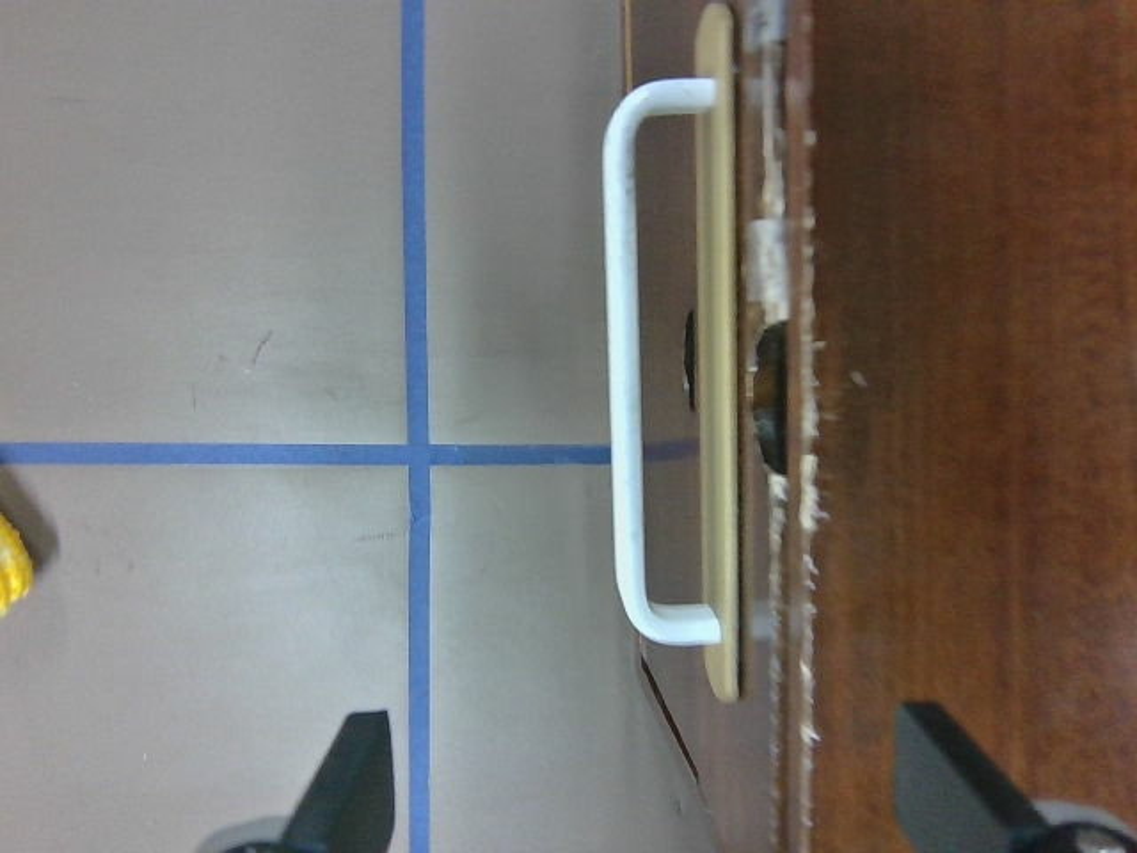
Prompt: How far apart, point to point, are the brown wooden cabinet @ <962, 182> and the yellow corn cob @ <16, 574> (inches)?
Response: approximately 15.8 inches

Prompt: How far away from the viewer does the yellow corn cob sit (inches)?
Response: approximately 14.5 inches

